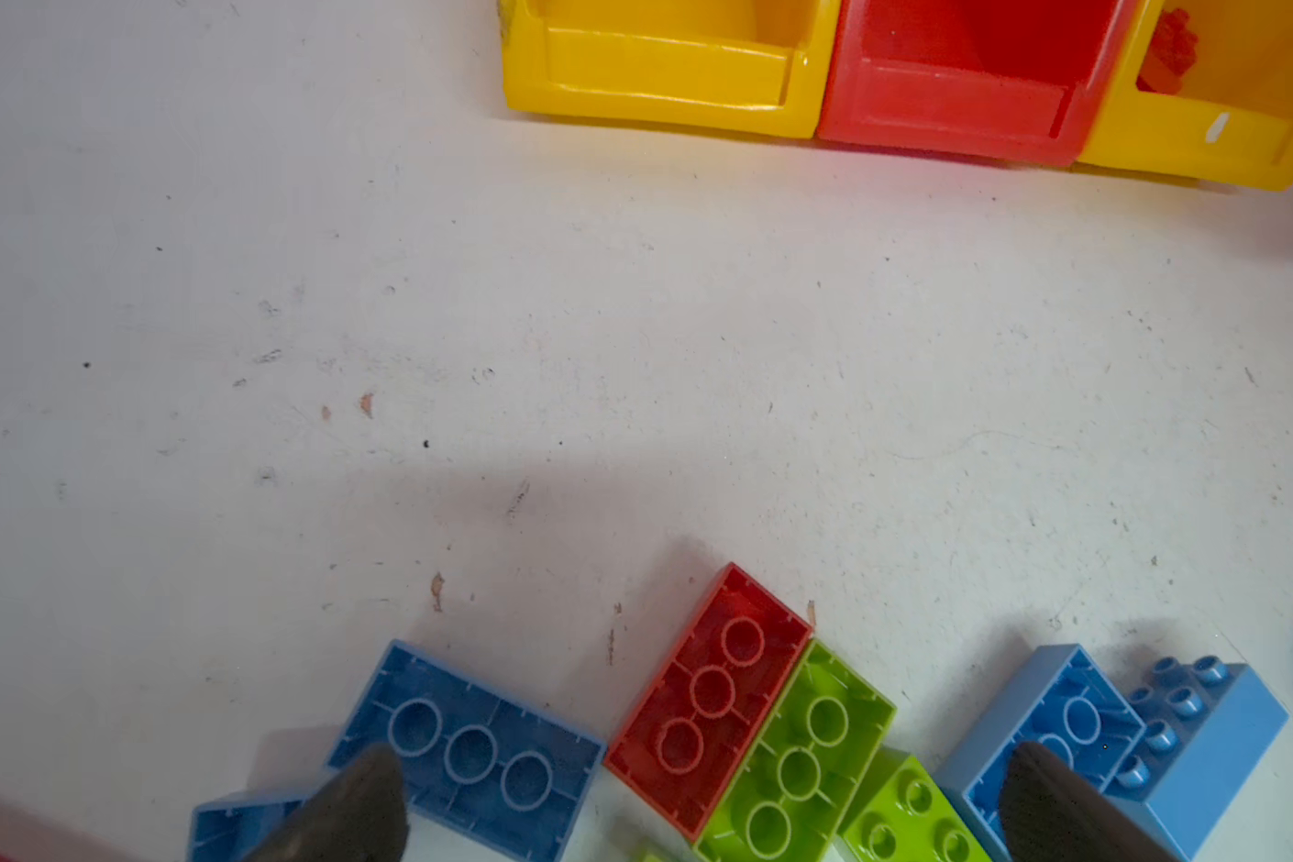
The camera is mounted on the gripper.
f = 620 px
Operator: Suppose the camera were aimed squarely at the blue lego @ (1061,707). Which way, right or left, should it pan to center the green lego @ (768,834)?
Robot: Left
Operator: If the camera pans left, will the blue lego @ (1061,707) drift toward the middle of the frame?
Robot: No
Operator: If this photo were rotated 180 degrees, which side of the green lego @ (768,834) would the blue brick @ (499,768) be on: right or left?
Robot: Right
